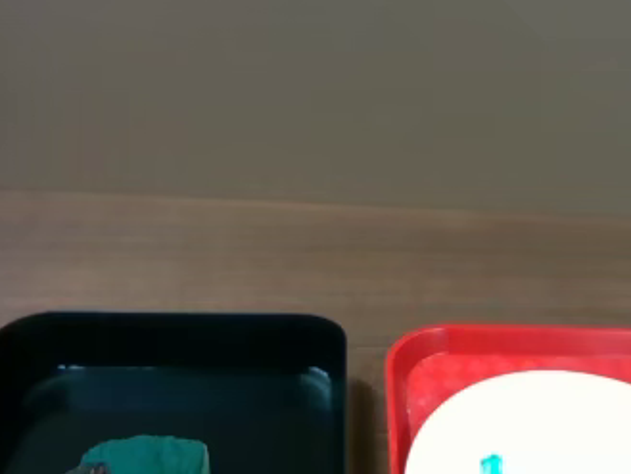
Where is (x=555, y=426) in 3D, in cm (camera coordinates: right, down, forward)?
(13.2, 10.6, 32.3)

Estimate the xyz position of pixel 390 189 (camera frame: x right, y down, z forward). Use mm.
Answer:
(74, -47, 610)

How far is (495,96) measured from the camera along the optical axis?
0.562m

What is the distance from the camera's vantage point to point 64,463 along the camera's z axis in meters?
0.325

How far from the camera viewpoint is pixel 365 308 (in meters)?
0.454

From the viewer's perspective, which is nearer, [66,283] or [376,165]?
[66,283]

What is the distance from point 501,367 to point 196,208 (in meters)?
0.334

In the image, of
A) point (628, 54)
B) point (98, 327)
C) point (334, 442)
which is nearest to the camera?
point (334, 442)

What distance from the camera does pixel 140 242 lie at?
0.546m

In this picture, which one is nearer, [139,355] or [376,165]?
[139,355]

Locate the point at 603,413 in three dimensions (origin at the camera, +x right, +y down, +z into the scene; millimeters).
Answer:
(161, 99, 324)

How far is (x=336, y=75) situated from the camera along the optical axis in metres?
0.565

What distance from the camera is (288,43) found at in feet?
1.823

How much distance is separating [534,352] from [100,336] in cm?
26.4

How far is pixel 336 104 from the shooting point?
576 mm

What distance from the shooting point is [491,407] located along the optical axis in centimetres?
32.7

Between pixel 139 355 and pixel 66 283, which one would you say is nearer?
pixel 139 355

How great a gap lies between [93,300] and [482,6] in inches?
15.23

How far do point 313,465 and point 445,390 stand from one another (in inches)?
3.77

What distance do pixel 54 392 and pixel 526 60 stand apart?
17.62 inches

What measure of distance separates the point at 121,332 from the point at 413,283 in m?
0.215

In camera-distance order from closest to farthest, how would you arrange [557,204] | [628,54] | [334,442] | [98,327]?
1. [334,442]
2. [98,327]
3. [628,54]
4. [557,204]

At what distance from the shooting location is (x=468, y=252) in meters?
0.532
